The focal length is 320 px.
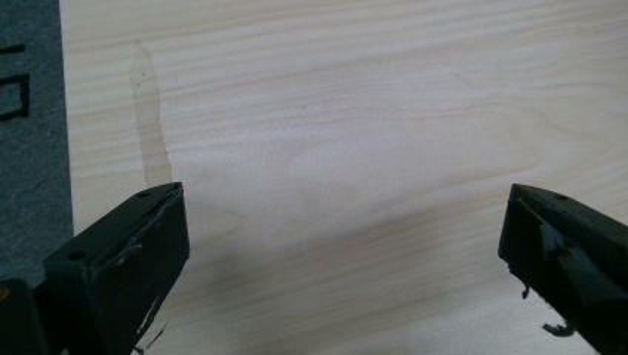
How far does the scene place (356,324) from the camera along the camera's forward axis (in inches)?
4.35

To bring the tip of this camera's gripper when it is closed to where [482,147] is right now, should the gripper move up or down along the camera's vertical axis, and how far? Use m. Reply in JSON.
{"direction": "up", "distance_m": 0.020}

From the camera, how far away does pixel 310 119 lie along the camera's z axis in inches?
5.05

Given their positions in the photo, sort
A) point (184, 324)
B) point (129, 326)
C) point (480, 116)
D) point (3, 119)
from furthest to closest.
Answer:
point (3, 119) > point (480, 116) > point (184, 324) > point (129, 326)

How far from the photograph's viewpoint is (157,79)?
5.13 inches

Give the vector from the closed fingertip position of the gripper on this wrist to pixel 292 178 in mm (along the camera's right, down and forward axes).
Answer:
(-18, -7, 9)

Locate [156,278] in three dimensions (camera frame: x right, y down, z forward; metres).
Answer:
(-0.036, 0.023, 0.074)

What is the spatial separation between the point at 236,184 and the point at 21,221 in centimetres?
91.6

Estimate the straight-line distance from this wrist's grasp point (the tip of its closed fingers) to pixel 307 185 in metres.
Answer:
0.015

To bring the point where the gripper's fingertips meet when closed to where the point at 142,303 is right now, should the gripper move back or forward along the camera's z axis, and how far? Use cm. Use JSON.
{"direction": "back", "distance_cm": 4.5}

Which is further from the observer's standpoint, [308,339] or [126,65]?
[126,65]

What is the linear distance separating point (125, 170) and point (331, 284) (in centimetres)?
8.8

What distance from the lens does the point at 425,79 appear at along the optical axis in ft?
0.440

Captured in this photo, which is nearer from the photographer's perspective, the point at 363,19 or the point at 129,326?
the point at 129,326

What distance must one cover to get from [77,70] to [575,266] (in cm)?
17.5

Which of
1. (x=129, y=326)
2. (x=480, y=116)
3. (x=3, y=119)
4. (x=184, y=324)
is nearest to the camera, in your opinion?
(x=129, y=326)

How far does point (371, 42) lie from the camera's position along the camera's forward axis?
13.7cm

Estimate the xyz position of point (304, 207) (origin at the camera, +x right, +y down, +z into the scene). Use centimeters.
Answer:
(-0.4, 1.1, 12.0)

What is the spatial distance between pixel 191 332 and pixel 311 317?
0.134 feet

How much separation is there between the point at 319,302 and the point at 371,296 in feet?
0.060

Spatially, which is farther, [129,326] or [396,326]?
[396,326]

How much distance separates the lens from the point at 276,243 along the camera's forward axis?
0.116m

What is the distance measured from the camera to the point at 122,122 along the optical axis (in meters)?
0.125

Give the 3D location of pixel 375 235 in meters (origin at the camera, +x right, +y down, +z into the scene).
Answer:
(0.023, 0.021, 0.118)

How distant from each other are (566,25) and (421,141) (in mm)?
89

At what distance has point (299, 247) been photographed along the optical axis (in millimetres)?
116

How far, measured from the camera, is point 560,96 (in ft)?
0.439
